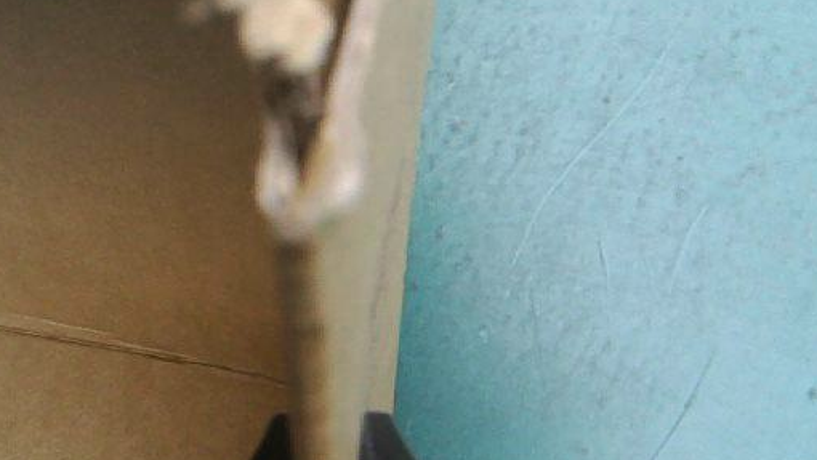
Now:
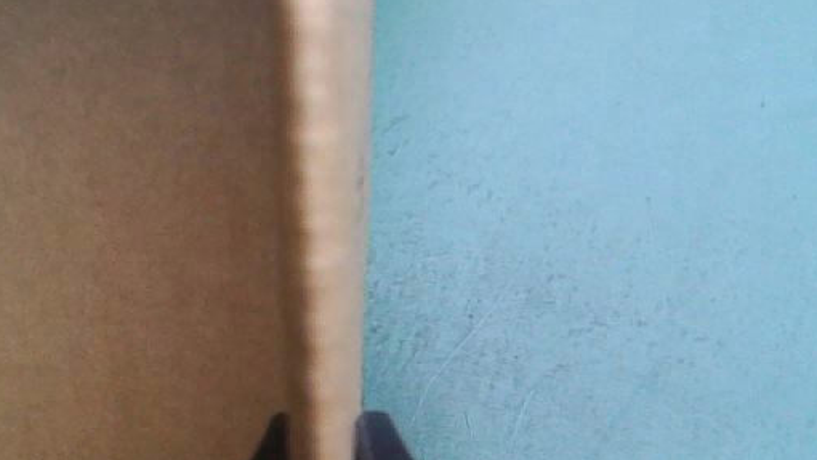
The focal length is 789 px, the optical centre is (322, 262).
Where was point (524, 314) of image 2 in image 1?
[692, 92]
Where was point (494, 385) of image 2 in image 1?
[643, 200]
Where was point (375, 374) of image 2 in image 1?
[461, 191]
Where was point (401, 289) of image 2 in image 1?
[498, 65]
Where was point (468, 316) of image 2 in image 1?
[603, 100]
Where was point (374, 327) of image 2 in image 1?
[455, 124]
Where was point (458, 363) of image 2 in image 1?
[588, 169]
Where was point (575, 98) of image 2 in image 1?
out of view
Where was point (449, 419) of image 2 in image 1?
[573, 252]
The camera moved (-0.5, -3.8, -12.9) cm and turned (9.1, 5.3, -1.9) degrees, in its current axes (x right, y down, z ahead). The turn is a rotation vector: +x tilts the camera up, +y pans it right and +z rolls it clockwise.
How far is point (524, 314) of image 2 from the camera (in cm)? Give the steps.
Same point in image 1: (692, 92)
Lens distortion: small
With the camera's turn undone = (692, 92) rotated by (-9.1, -5.3, 1.9) degrees = (603, 234)
Shift in y = 234 - 314 = -80 px
Pixels from centre = 234 - 262 = -28 px
Depth = (focal length * move down - pixels from centre * move ahead) / shift = (789 * (-3.8) - (-28) * (-12.9)) / (-80) = (-2998.2 - 361.2) / (-80) = -3359.4 / (-80) = 42.0 cm
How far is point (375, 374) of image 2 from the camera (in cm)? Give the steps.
Same point in image 1: (461, 191)
Lens distortion: small
With the camera's turn undone = (461, 191) rotated by (-9.1, -5.3, 1.9) degrees = (387, 320)
Shift in y = 320 - 374 = -54 px
Pixels from centre = 320 - 262 = 58 px
Depth = (focal length * move down - pixels from centre * move ahead) / shift = (789 * (-3.8) - 58 * (-12.9)) / (-54) = (-2998.2 - (-748.2)) / (-54) = -2250 / (-54) = 41.7 cm
